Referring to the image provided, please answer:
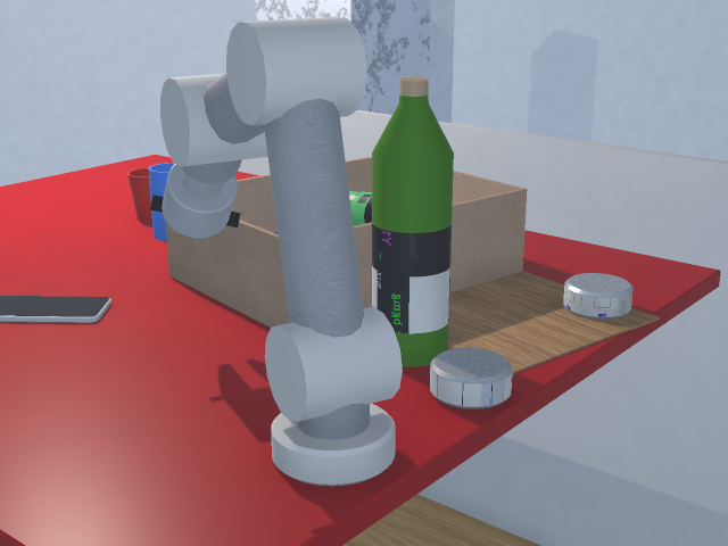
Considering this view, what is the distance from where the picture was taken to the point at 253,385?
1.084 metres

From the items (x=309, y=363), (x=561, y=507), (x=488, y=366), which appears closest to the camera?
(x=309, y=363)

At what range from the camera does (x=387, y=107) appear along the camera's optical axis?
2.689 m

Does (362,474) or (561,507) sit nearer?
(362,474)

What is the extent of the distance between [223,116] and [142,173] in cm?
81.1

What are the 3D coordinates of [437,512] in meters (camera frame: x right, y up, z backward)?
(0.155, -0.505, -2.130)

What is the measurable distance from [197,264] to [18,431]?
416 mm

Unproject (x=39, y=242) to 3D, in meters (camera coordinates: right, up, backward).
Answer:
(-0.507, 0.047, -1.577)

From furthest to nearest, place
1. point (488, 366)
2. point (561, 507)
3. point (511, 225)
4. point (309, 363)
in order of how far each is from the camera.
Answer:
1. point (561, 507)
2. point (511, 225)
3. point (488, 366)
4. point (309, 363)

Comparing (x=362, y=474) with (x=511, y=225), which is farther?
(x=511, y=225)

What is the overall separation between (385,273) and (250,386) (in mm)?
189

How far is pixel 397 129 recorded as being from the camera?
1059mm

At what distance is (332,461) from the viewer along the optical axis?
875mm

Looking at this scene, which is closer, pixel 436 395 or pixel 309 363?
pixel 309 363

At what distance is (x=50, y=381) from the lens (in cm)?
109.2

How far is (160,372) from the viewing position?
1115mm

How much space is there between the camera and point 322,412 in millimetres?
878

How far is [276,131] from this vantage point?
0.858 metres

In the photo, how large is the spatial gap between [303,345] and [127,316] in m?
0.487

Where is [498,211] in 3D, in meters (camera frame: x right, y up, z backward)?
(0.183, 0.084, -1.373)

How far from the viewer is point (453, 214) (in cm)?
131.8

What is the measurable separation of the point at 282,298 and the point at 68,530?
441 millimetres

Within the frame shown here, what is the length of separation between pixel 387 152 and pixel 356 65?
8.23 inches
